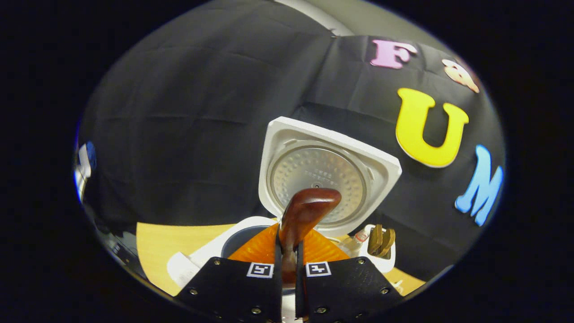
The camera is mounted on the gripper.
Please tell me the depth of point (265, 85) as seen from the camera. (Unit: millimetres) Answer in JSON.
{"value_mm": 678}
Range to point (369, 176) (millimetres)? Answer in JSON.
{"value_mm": 189}
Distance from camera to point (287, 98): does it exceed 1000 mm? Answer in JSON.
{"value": false}
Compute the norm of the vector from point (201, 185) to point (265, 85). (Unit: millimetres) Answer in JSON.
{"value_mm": 822}
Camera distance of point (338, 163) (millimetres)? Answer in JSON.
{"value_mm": 204}
